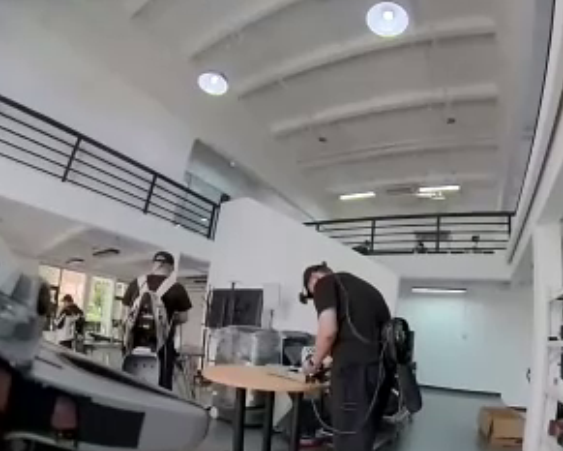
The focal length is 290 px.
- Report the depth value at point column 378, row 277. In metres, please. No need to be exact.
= 3.8
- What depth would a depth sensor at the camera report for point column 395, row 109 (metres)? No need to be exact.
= 5.5
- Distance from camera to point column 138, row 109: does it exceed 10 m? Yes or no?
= no
